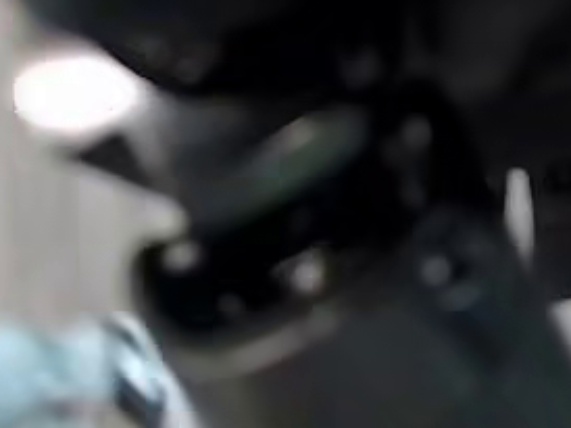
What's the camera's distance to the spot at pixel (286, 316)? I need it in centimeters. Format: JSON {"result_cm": 6.4}
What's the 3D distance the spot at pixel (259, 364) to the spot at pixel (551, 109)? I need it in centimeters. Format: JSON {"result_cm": 4.2}
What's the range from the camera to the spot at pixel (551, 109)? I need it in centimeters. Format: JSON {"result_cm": 6.7}
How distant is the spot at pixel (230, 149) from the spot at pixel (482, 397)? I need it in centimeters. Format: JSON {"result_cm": 3.7}
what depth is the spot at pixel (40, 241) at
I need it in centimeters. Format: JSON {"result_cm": 113.3}
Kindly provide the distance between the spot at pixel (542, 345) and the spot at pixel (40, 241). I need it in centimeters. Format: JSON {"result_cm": 114.4}
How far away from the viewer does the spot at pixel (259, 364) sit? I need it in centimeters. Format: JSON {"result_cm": 6.5}
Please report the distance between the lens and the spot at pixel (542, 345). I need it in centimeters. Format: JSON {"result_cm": 6.8}
